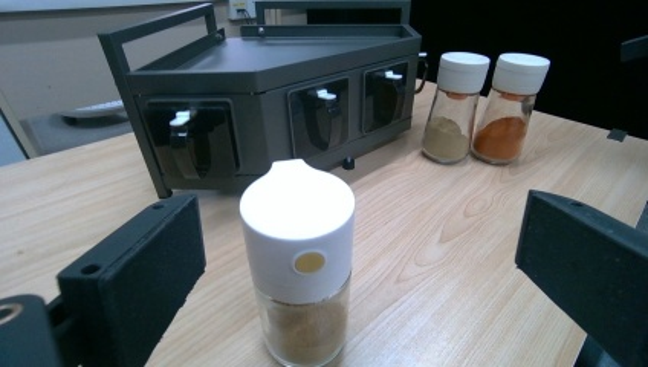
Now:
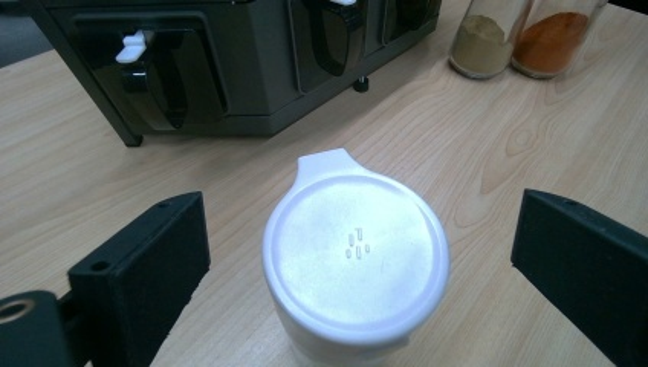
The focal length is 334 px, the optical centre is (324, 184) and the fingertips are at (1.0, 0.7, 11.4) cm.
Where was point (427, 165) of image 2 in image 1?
[395, 221]
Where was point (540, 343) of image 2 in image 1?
[482, 356]
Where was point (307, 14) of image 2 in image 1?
[302, 105]
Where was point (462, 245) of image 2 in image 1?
[419, 278]
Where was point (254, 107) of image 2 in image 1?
[259, 168]
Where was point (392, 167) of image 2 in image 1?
[366, 221]
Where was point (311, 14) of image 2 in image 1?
[305, 106]
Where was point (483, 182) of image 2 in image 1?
[442, 235]
